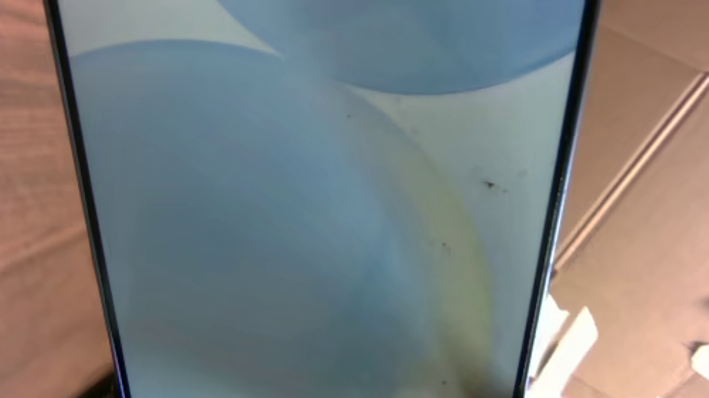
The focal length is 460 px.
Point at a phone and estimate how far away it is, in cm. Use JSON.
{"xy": [322, 140], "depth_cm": 6.8}
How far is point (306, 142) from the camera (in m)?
0.068
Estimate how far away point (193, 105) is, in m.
0.066
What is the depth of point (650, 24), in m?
0.701
